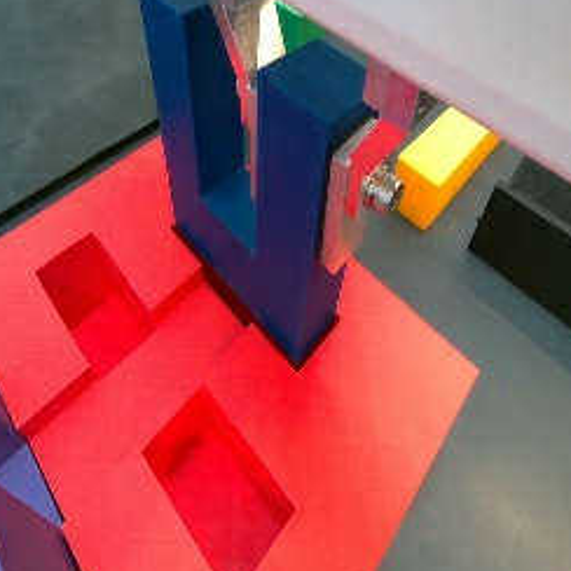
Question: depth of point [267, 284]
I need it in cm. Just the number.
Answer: 16.9

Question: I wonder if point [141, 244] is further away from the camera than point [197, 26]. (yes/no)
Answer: Yes

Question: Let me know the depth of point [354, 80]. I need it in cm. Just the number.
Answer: 12.1

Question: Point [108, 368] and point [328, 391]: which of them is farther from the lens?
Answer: point [108, 368]

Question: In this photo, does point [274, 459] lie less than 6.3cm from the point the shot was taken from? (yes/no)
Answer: No

